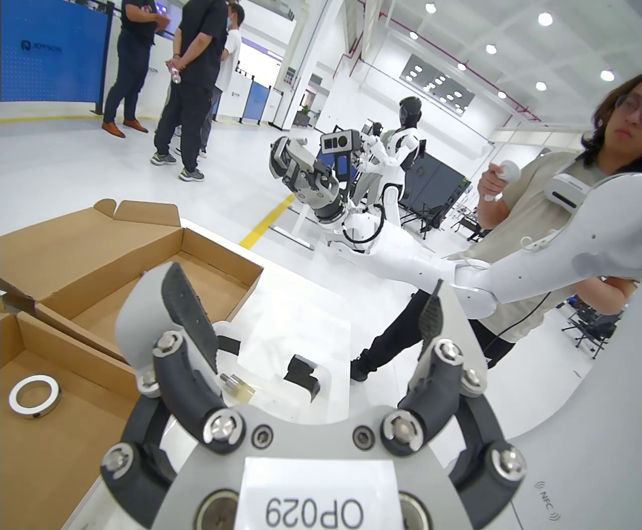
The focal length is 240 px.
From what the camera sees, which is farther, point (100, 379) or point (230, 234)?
point (230, 234)

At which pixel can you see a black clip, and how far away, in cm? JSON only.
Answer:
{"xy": [303, 377], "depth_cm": 38.2}

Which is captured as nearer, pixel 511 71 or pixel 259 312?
pixel 259 312

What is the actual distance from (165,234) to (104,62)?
3.266 meters

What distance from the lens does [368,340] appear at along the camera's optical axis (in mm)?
1703

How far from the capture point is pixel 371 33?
526.7cm

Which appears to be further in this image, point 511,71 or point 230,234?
point 511,71

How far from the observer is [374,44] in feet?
17.891

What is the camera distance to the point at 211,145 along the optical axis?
11.265ft

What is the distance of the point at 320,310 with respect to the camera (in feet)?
2.123

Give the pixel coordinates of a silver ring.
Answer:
(35, 396)

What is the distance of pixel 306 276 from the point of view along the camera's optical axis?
195.1cm

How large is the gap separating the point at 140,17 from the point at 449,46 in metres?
6.216

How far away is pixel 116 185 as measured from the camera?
173.0cm

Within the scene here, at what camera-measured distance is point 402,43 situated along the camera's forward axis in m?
5.317

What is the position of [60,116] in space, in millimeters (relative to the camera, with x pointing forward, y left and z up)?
(2112, 2473, 1505)

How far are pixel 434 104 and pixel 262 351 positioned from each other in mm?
7222

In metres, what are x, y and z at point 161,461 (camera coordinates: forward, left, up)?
(0.065, 0.044, -0.055)

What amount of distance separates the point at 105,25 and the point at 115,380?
3521mm
